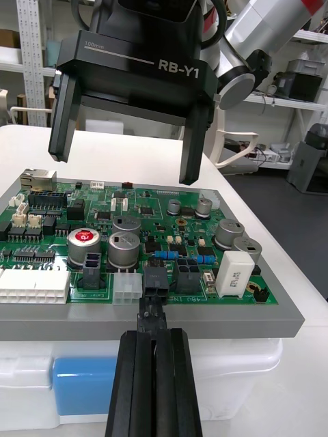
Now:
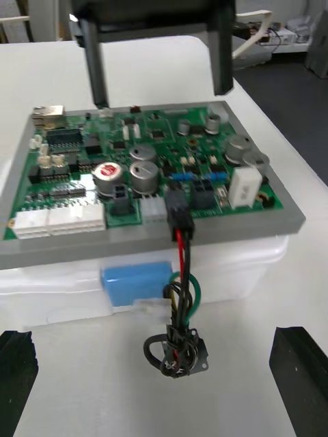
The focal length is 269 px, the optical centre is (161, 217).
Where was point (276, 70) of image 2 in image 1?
[262, 181]
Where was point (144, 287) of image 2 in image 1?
[103, 388]
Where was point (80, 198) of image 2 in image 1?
[46, 263]
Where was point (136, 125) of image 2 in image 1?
[125, 199]
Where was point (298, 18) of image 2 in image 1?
[280, 143]
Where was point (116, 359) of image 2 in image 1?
out of view
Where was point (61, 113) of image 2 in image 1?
[51, 176]
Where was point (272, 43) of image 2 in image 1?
[258, 159]
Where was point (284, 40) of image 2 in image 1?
[269, 158]
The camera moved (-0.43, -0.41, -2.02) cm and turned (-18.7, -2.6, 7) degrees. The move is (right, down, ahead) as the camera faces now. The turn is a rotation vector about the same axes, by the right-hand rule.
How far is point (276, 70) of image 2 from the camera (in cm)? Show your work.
Same point in image 1: (262, 181)
Lens distortion: small
With the camera's turn undone = (262, 181) rotated by (18.7, 2.6, -7) degrees = (277, 67)
Disparity in y = 67 − 70 = -3 px, too small to triangulate
Depth ≈ 294.6 cm
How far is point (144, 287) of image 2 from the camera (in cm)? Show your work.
Same point in image 1: (103, 388)
Lens distortion: too large to triangulate
Depth ≈ 20.0 cm
